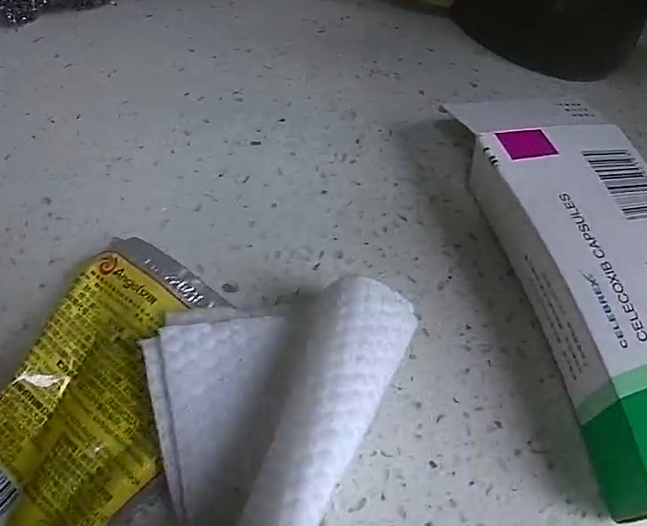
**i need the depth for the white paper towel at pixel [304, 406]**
Around 11.6 centimeters.

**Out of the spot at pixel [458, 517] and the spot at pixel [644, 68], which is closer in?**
The spot at pixel [458, 517].

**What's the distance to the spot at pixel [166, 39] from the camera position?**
Around 23.8 centimeters.

